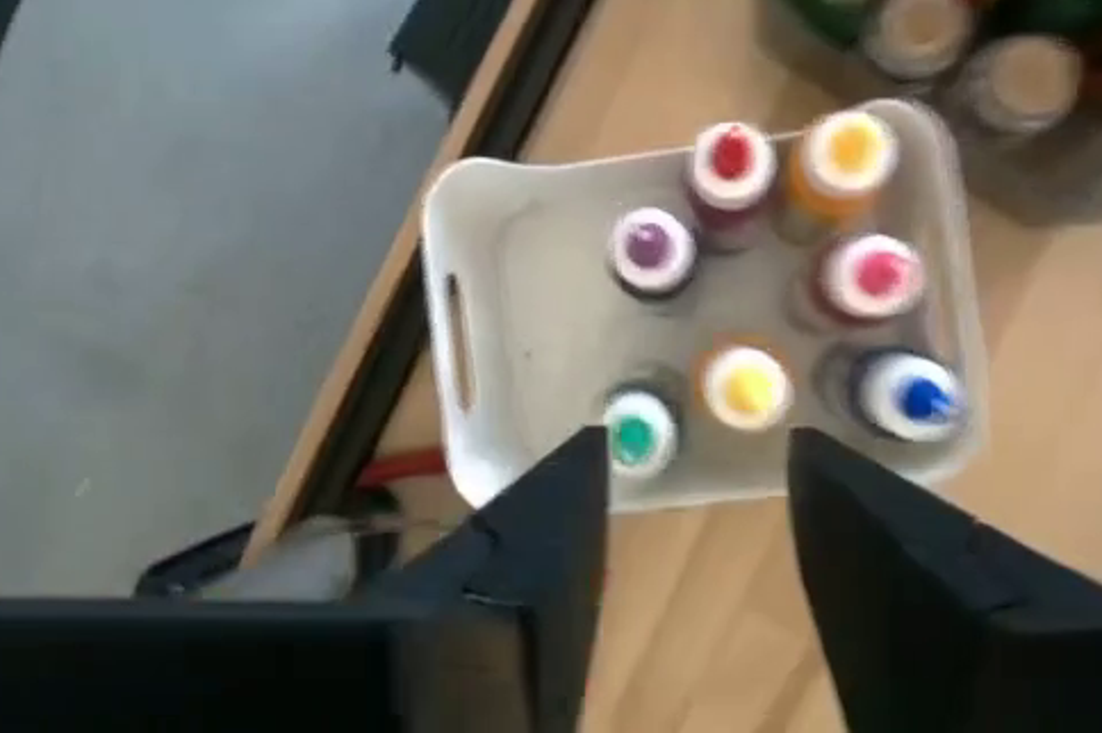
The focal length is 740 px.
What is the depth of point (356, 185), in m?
1.245
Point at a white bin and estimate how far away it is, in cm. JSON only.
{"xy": [531, 324], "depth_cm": 34.8}
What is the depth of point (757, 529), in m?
0.342
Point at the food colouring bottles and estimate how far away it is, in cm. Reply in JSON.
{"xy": [747, 388], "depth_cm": 23.8}
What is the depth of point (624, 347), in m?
0.346
